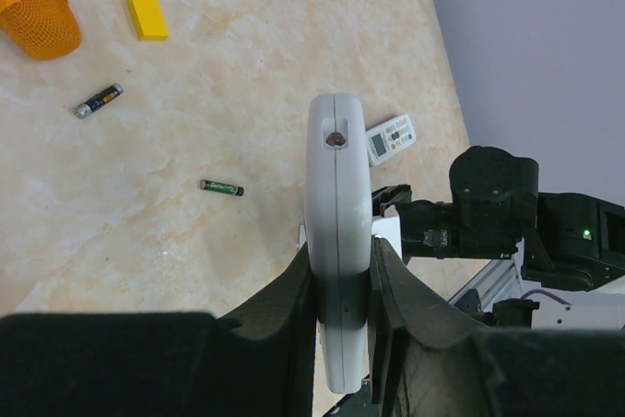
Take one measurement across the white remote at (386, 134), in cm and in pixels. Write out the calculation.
True size: about 4.9 cm
Edge pixels: (381, 124), (396, 153)
Size in pixels = sqrt((396 - 381)^2 + (153 - 124)^2) = 33 px
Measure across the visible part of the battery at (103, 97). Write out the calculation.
True size: about 4.2 cm
Edge pixels: (77, 115), (121, 86)
Size in pixels = sqrt((121 - 77)^2 + (115 - 86)^2) = 53 px
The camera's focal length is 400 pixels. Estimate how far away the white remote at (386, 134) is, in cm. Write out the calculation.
Depth = focal length * true size / size in pixels = 400 * 4.9 / 33 = 59.4 cm
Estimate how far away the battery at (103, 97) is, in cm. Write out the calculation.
Depth = focal length * true size / size in pixels = 400 * 4.2 / 53 = 31.7 cm
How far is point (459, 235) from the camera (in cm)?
37.8
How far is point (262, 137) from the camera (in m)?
0.447
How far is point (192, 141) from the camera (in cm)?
38.5
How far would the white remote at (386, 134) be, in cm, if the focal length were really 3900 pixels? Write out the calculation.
Depth = focal length * true size / size in pixels = 3900 * 4.9 / 33 = 579.1 cm
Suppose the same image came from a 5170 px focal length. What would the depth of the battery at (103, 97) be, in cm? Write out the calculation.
Depth = focal length * true size / size in pixels = 5170 * 4.2 / 53 = 409.7 cm
